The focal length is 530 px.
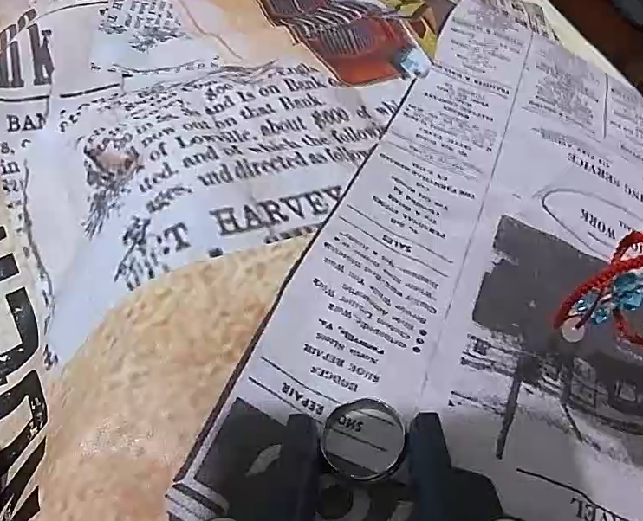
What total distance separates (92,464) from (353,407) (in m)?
0.07

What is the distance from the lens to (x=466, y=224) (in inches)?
7.24

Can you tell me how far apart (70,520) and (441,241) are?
0.462 feet

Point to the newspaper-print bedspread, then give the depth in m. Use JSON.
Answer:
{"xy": [208, 189], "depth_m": 0.164}

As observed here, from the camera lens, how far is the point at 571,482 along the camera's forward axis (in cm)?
11.3

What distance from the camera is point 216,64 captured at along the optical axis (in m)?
0.26

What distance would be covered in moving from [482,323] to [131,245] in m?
0.11

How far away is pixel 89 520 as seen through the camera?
0.10 meters

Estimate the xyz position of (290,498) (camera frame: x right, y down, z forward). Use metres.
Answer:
(-0.006, 0.042, 0.087)

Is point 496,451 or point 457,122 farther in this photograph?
point 457,122

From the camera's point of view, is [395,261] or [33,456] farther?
[395,261]

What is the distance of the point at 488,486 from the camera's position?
0.292ft

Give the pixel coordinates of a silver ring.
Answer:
(362, 438)

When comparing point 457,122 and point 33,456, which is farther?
point 457,122

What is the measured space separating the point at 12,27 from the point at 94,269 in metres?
0.26

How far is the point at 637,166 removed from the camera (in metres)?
0.21

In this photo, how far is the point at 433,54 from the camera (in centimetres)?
24.7

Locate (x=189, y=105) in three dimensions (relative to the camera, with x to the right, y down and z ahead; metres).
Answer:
(-0.053, -0.062, 0.201)

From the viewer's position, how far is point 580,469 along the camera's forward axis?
0.382 ft
